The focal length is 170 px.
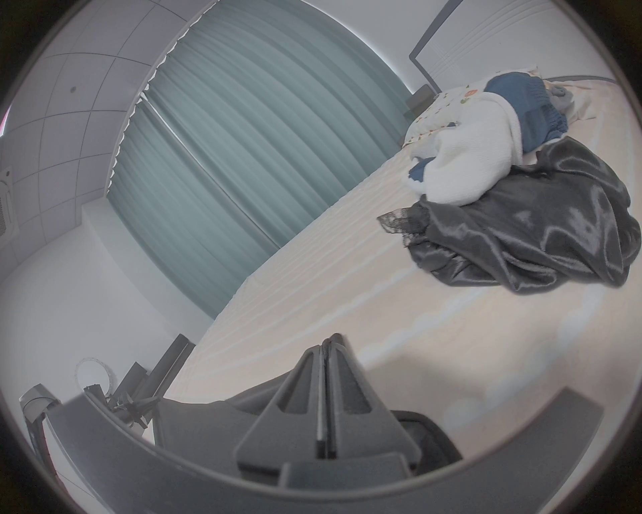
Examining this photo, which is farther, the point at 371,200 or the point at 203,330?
the point at 203,330

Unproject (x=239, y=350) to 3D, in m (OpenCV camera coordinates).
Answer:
(-0.199, 0.228, 0.370)

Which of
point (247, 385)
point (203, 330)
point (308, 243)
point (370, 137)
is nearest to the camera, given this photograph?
point (247, 385)

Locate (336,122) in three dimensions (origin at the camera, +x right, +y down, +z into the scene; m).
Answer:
(0.121, -1.010, 1.097)

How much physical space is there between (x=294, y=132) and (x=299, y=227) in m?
0.779

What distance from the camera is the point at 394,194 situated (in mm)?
414

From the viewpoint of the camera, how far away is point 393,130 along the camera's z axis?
1082 mm

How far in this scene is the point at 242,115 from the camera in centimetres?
107.9

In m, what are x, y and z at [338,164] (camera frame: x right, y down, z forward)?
(0.137, -0.714, 1.233)

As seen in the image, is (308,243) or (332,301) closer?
(332,301)

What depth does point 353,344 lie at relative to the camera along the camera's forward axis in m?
0.171

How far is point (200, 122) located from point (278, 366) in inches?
73.99

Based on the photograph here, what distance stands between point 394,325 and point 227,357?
17.45 inches

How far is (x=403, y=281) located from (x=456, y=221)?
0.296 feet

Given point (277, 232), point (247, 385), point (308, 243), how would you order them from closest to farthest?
point (247, 385) < point (308, 243) < point (277, 232)

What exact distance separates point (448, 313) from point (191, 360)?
3.434 feet

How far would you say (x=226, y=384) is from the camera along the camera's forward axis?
0.277m

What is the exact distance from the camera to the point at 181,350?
61.67 inches

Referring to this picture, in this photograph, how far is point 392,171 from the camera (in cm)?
62.2

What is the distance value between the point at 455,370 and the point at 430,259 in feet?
0.329

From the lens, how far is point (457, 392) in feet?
0.240

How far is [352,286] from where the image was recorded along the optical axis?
0.255 m

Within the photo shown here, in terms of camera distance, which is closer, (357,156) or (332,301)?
(332,301)
